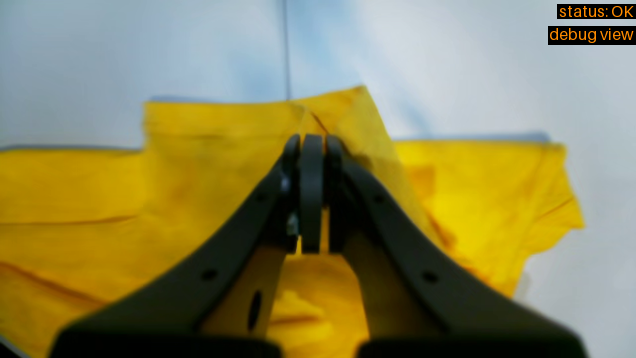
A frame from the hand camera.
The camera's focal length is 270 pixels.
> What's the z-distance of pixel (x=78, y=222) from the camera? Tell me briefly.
The estimated depth of pixel (x=78, y=222) from the camera is 172 mm.
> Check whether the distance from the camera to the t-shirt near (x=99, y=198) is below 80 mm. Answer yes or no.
no
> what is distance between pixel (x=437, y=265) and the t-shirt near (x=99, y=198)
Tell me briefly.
Between pixel (x=437, y=265) and the t-shirt near (x=99, y=198), the distance is 197 mm.
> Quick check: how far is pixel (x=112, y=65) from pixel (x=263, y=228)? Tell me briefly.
Taking depth into account, pixel (x=112, y=65) and pixel (x=263, y=228) are 186 mm apart.
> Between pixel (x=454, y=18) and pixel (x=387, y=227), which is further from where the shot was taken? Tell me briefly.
Given pixel (x=387, y=227) and pixel (x=454, y=18), the farther one from the lens is pixel (x=454, y=18).
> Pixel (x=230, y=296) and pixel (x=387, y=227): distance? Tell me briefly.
The direct distance between pixel (x=230, y=296) and pixel (x=387, y=227) works out to 41 mm.
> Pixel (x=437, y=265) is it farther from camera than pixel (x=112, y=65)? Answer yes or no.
no
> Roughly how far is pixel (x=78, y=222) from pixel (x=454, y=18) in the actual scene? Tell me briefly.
Between pixel (x=78, y=222) and pixel (x=454, y=18), the distance is 254 mm.
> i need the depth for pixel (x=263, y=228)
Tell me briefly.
Relative to the camera, pixel (x=263, y=228) sits at a depth of 73 mm.
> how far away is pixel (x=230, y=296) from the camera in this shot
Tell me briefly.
Pixel (x=230, y=296) appears at a camera distance of 56 mm.
